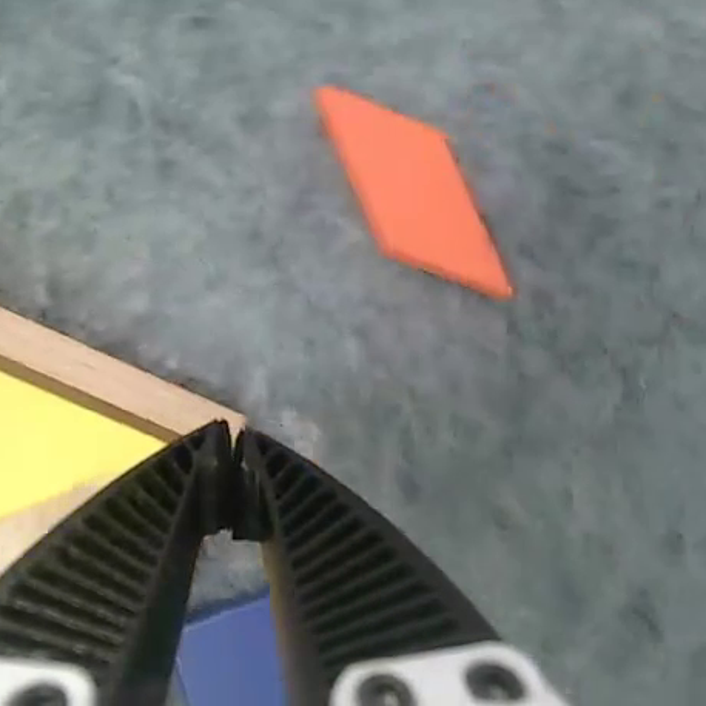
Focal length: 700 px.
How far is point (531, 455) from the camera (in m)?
0.19
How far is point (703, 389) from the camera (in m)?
0.20
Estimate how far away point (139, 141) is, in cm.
18.9
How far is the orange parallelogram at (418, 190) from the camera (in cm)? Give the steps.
Physical span ≈ 2.8 cm
Opposite edges: (364, 215), (461, 171)
Span in the image = √((461 - 364)² + (215 - 171)²) = 107 px
Distance = focal length · physical span / span in the image = 700 · 2.8 / 107 = 18.3 cm
